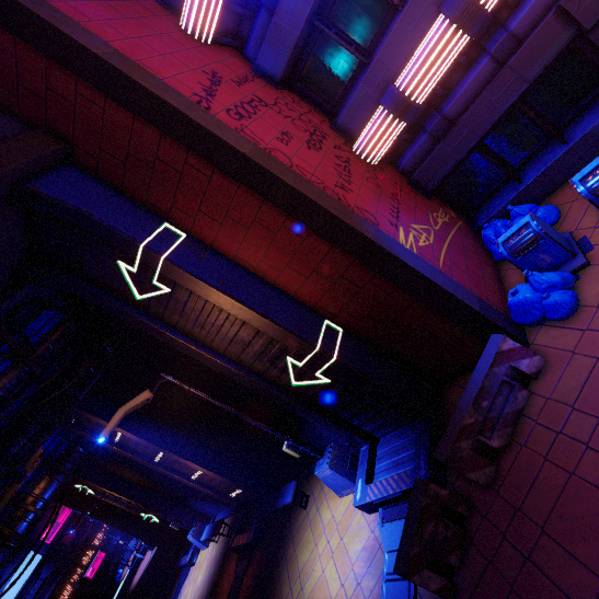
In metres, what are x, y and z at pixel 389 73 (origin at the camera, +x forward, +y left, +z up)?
(7.80, -2.02, 5.05)

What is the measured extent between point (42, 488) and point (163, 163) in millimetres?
14691

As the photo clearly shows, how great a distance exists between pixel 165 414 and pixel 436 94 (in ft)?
42.0

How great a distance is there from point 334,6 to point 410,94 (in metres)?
2.72

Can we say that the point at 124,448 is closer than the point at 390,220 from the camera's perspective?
No

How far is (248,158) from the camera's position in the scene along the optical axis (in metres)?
5.69

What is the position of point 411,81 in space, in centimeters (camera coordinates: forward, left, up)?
(733, -236, 459)

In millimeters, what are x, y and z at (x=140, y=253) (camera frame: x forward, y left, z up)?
(6628, 2943, 855)

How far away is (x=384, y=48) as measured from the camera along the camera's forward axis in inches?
297

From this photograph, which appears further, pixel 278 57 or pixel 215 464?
pixel 215 464

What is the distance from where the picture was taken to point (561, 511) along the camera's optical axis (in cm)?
465

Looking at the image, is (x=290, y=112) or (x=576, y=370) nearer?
(x=576, y=370)

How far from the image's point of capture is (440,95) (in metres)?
8.17

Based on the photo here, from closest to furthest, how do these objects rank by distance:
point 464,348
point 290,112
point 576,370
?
point 576,370 → point 464,348 → point 290,112

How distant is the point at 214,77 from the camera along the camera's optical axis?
23.5 feet

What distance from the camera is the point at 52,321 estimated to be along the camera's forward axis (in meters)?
8.52

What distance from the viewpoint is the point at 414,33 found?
7.24 m

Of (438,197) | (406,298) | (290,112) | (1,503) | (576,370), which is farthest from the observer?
(1,503)

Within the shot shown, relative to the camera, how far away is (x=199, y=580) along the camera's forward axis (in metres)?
16.1

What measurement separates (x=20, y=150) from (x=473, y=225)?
33.4 feet

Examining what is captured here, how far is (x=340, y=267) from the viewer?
22.4 ft

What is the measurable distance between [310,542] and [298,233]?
8601mm

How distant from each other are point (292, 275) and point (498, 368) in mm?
4213
